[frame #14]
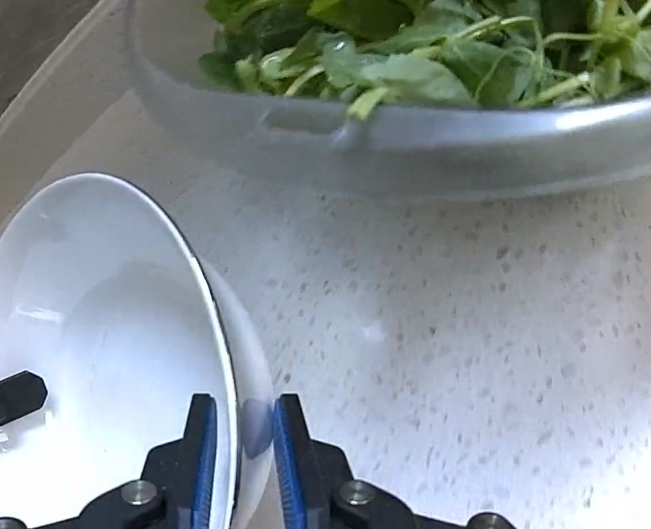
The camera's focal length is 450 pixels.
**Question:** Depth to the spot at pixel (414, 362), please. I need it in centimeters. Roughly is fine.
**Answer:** 16 cm

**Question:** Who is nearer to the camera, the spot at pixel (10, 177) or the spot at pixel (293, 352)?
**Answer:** the spot at pixel (293, 352)

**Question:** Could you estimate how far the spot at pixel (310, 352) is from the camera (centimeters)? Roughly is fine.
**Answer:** 17 cm

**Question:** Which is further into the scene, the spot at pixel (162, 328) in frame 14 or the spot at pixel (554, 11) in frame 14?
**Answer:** the spot at pixel (162, 328) in frame 14

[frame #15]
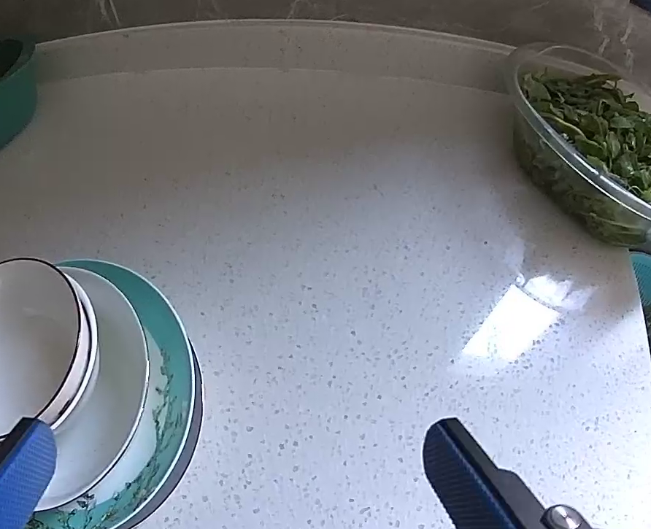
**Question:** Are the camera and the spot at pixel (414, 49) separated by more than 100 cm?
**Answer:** no

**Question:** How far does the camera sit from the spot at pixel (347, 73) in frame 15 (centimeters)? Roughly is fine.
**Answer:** 49 cm

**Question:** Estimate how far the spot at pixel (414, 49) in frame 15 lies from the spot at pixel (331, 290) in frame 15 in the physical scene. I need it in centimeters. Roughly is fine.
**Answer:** 30 cm

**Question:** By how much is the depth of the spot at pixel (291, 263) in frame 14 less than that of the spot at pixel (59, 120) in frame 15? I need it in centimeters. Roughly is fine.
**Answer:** 27 cm

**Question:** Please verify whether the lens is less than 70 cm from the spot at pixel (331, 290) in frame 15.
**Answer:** yes

